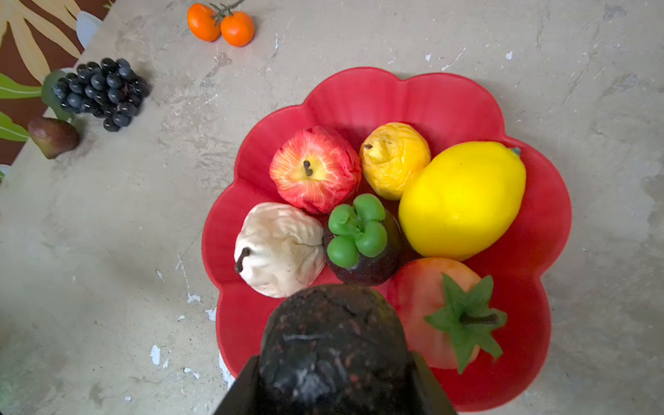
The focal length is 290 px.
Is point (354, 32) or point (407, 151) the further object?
point (354, 32)

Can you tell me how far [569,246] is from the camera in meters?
0.205

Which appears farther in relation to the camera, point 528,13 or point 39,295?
point 39,295

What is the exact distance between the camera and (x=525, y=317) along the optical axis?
160 mm

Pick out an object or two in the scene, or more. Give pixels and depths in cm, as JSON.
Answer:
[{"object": "avocado", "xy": [331, 339], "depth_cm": 7.7}, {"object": "fruit bowl", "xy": [407, 95], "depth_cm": 23.7}]

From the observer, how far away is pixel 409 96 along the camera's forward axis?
0.237 meters

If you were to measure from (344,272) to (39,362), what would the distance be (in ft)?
1.228

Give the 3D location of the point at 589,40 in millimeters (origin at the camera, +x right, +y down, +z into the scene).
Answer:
(220, -134, 250)

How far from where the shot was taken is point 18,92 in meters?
0.501

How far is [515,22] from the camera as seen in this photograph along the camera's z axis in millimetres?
277

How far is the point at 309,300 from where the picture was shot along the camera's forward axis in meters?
0.093

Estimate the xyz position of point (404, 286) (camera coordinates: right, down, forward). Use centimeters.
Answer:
(4.3, 4.4, 17.4)

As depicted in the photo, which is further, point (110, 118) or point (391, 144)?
point (110, 118)

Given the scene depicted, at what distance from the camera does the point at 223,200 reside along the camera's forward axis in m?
0.247

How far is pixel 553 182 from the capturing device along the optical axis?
0.175 meters

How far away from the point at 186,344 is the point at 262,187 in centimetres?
15.6

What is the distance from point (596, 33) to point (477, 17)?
99mm

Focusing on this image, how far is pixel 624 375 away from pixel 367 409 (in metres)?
0.203
